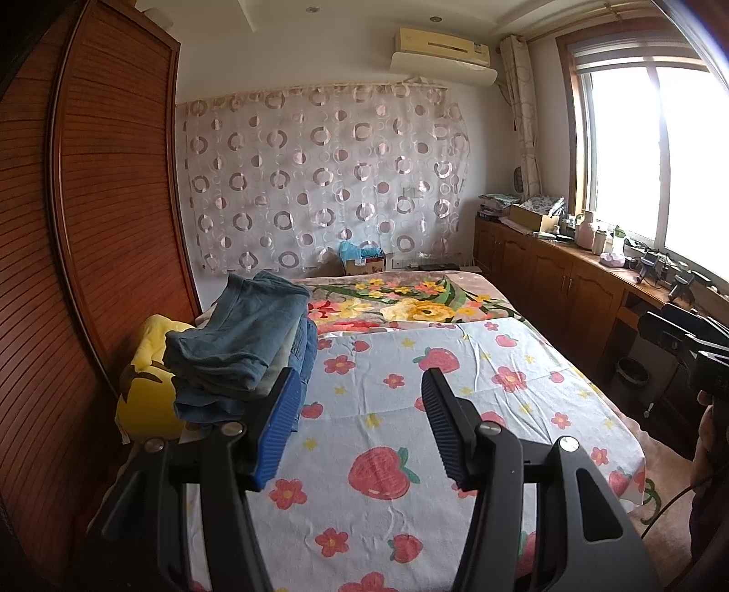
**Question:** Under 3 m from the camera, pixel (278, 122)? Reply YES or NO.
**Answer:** YES

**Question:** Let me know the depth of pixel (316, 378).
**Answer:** approximately 0.44 m

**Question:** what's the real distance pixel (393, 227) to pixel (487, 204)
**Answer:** approximately 0.82 m

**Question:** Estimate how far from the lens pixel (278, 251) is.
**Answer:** approximately 2.08 m

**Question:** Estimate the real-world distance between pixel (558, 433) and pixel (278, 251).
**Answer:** approximately 2.10 m

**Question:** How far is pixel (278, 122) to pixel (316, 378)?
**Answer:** approximately 1.96 m

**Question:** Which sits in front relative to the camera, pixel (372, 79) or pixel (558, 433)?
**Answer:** pixel (558, 433)

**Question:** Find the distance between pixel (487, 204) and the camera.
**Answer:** approximately 2.03 m

